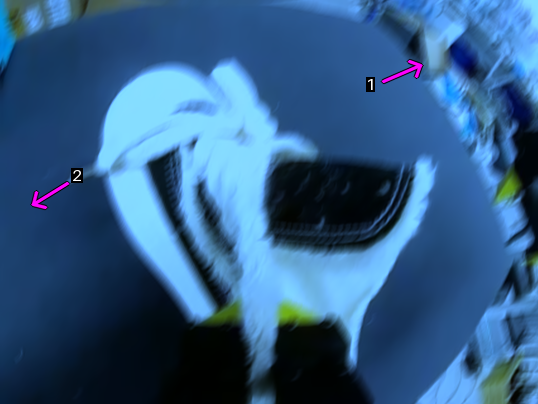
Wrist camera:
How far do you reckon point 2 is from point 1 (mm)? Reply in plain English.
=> approx 1414 millimetres
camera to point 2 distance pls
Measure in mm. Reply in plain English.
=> Approximately 186 millimetres.
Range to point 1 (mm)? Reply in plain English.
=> 1002 millimetres or so.
